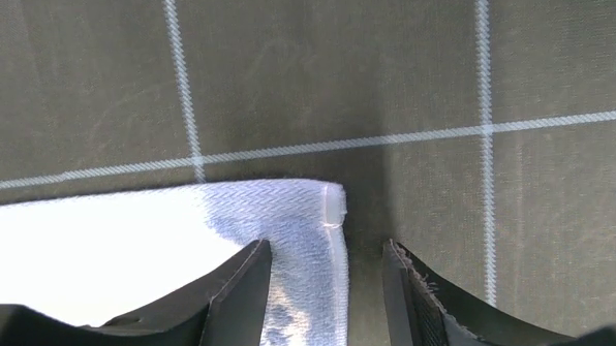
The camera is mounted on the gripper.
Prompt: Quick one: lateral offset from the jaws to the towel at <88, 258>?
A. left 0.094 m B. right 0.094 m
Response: A. left 0.094 m

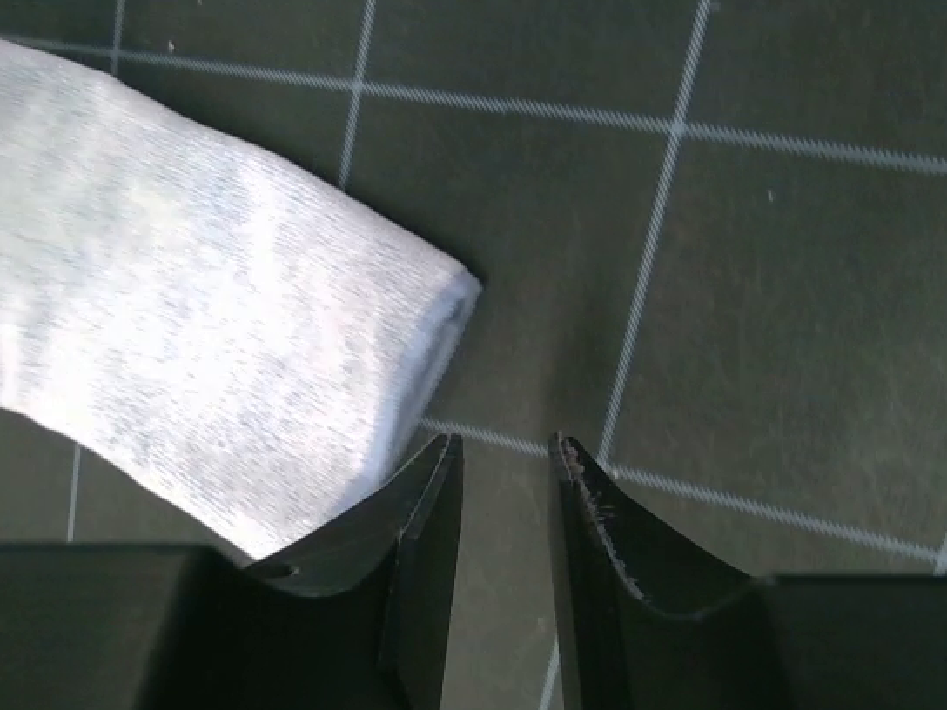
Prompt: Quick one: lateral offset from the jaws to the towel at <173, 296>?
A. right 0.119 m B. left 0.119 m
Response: B. left 0.119 m

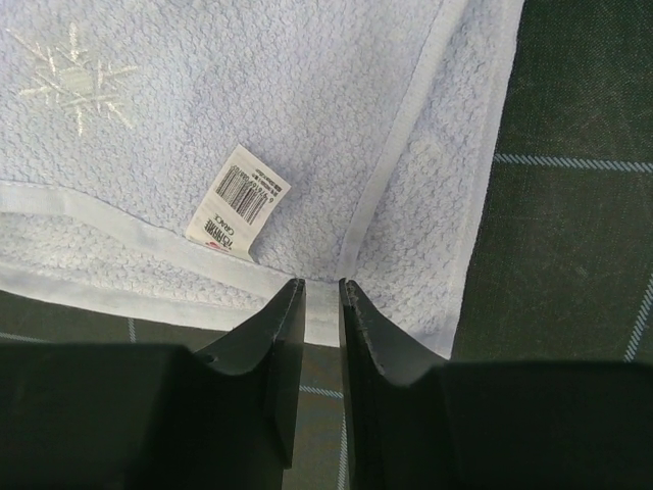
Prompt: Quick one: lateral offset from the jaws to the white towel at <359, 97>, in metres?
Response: Right 0.014 m.

